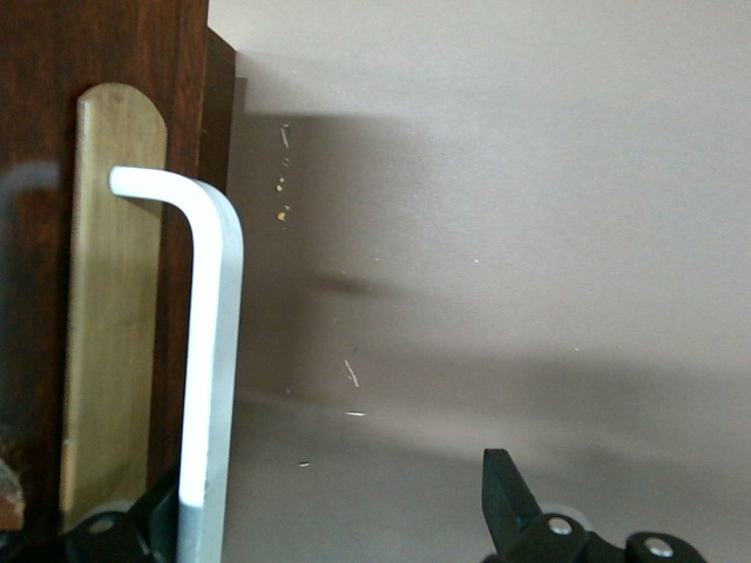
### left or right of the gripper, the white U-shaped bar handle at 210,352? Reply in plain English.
To bring the tool in line with the white U-shaped bar handle at 210,352, nudge it left.

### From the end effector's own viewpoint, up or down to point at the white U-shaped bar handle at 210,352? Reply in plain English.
Pointing the TCP at the white U-shaped bar handle at 210,352 means moving it in the image up.

